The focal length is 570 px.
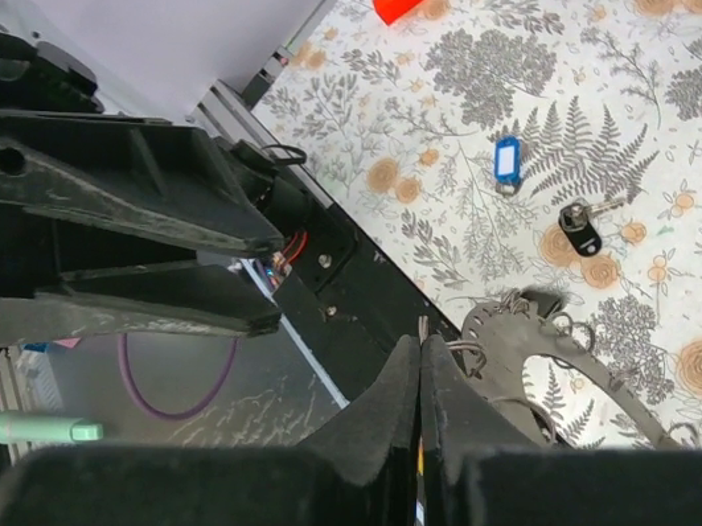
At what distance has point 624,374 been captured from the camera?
39.7 cm

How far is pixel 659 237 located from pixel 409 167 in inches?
10.16

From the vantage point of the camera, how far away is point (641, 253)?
0.417 meters

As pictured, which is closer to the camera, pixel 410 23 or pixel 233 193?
pixel 233 193

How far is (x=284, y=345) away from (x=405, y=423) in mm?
530

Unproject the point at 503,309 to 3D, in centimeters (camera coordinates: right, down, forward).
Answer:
(12.8, 3.9, 46.7)

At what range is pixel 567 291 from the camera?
0.443 meters

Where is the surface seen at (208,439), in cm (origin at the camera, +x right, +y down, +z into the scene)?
(-15.1, 19.0, 63.3)

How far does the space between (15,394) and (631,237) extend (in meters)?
0.882

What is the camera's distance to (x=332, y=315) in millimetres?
580

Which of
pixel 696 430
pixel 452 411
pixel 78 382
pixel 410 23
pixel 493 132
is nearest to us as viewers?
pixel 452 411

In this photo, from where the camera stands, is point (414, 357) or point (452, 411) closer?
point (452, 411)

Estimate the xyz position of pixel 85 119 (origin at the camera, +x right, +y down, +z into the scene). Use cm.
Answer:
(-9.1, -4.9, 21.1)

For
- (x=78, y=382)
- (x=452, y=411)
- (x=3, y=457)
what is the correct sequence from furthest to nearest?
(x=3, y=457), (x=78, y=382), (x=452, y=411)

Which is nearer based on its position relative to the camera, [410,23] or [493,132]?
[493,132]

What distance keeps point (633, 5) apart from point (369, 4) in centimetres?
32.6

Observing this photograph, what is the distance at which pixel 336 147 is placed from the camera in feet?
2.164

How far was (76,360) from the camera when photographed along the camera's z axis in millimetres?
837

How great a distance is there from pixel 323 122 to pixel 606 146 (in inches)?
13.36

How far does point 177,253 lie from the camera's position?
0.220m

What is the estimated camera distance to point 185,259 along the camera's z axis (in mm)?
221

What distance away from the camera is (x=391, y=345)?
52.6 centimetres

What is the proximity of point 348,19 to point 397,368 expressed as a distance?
0.683 meters
